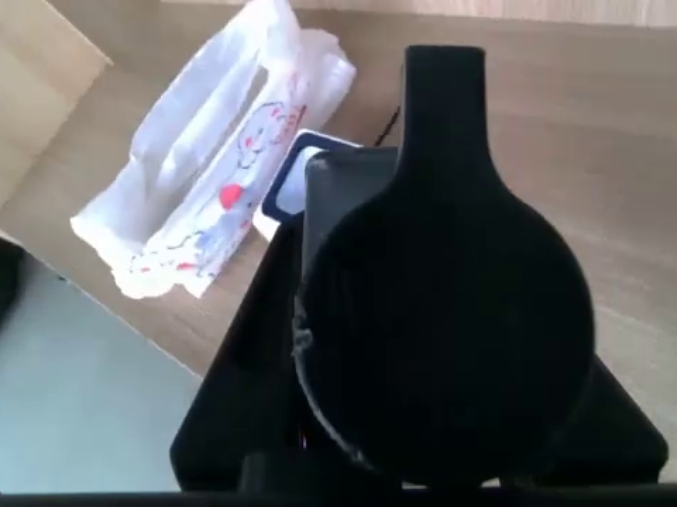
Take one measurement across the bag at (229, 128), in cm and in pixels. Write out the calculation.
Actual span ≈ 33.7 cm
Opposite edges: (118, 283), (300, 30)
Span in pixels = √((300 - 118)² + (283 - 30)²) = 312 px
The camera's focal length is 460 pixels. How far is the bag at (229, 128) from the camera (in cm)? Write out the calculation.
Depth = focal length · actual span / span in pixels = 460 · 33.7 / 312 = 49.7 cm
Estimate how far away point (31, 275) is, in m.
1.79
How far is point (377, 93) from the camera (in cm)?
53.3
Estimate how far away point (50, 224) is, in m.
0.65
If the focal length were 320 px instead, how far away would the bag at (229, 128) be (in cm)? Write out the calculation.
Depth = focal length · actual span / span in pixels = 320 · 33.7 / 312 = 34.6 cm
